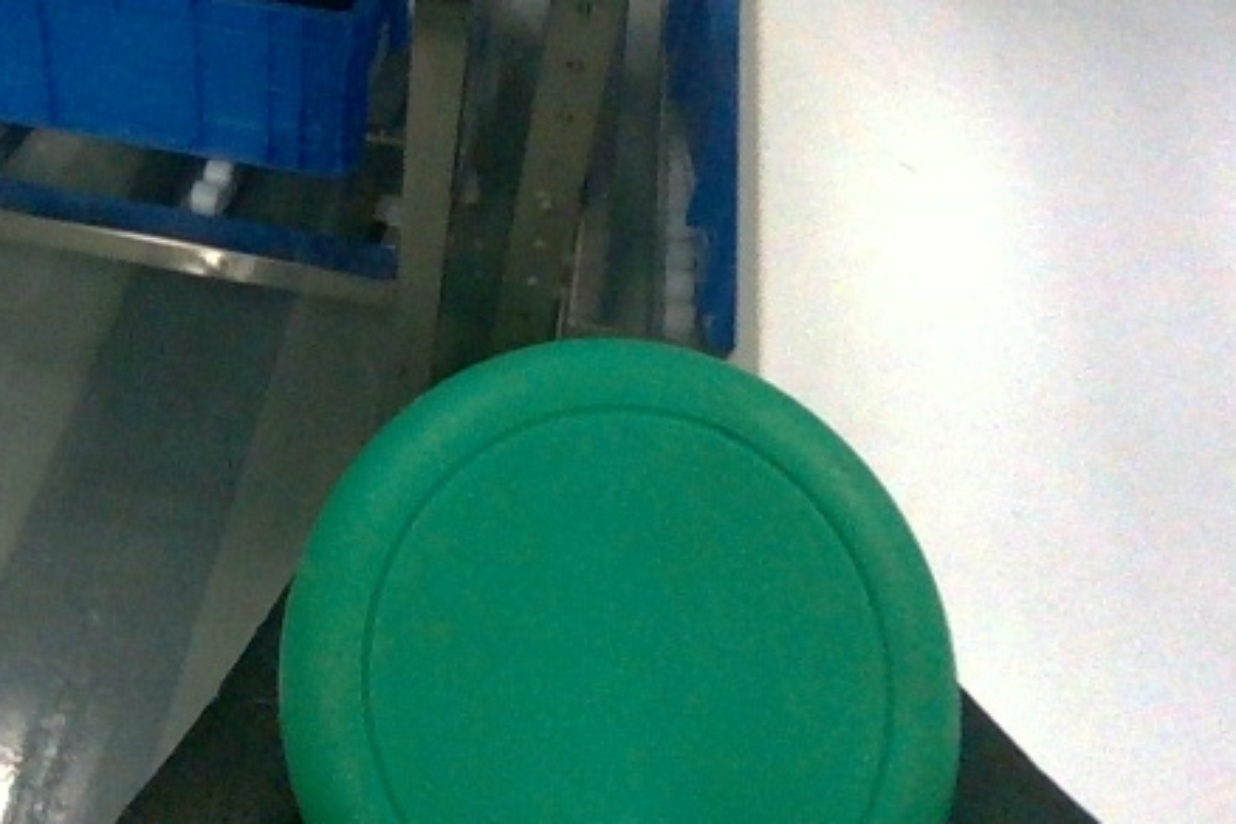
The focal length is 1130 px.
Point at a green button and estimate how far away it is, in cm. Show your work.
Location: (613, 633)
Opposite edges: (286, 620), (946, 620)
Span in pixels = 946 - 286 = 660 px
Real span ≈ 3.9 cm
Depth = focal length × real span / span in pixels = 1130 × 3.9 / 660 = 6.7 cm
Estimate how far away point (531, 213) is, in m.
0.895
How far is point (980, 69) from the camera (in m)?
0.460
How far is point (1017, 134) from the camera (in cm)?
44.5
